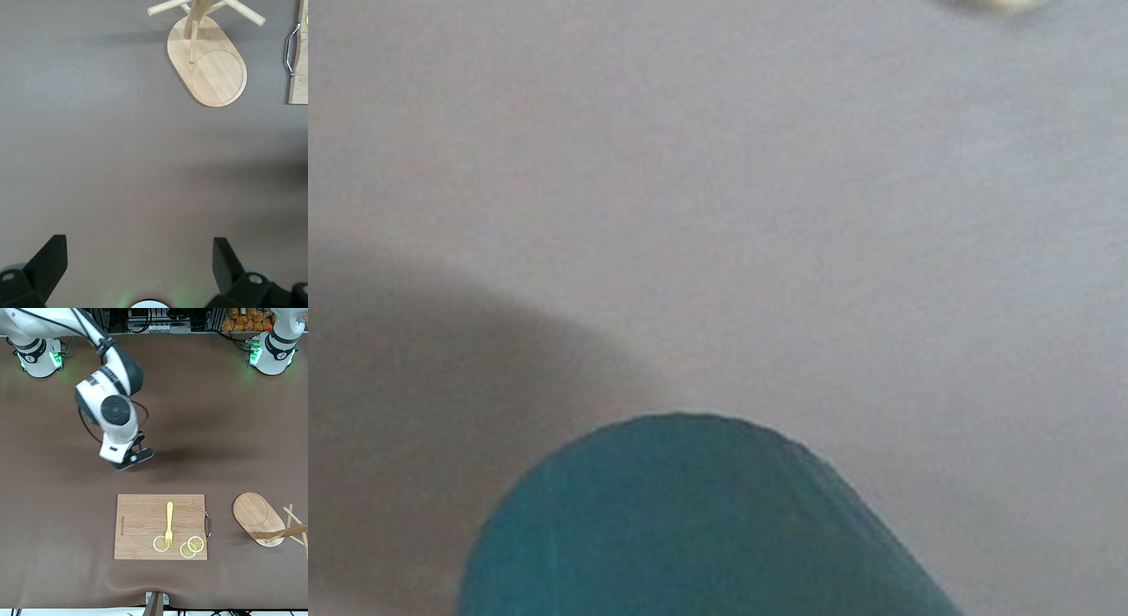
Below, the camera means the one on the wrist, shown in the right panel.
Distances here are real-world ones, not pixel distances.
Euclidean the spot at pixel (925,205)–the spot at pixel (479,496): 4.9 inches.
the spot at pixel (925,205) camera range: 11.5 inches.
Distance (the spot at pixel (1116,463), the spot at pixel (919,572)): 6.7 inches.
the spot at pixel (934,410) camera distance: 11.9 inches.
